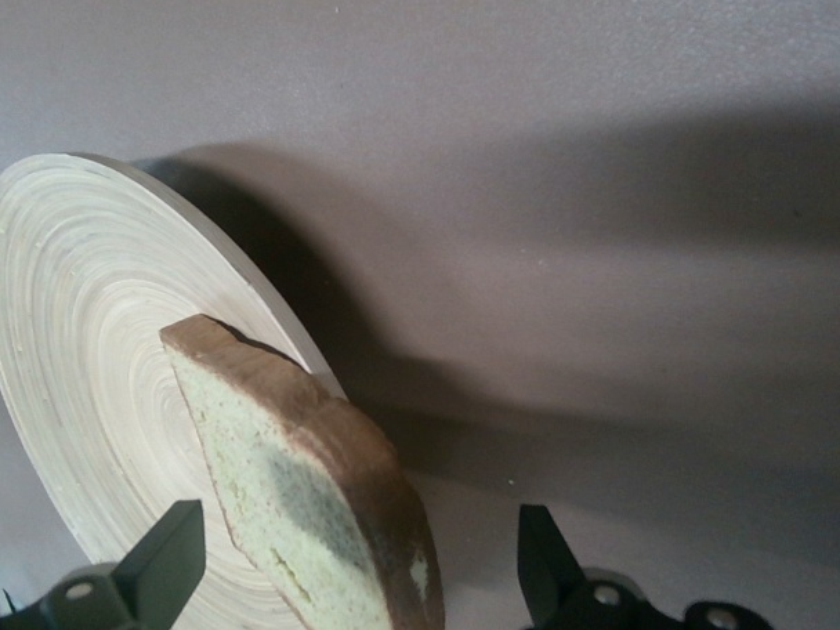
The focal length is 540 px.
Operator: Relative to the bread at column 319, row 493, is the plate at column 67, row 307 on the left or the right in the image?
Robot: Left
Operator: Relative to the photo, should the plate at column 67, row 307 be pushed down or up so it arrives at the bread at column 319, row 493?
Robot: Down
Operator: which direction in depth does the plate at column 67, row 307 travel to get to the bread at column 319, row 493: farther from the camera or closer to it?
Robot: Closer
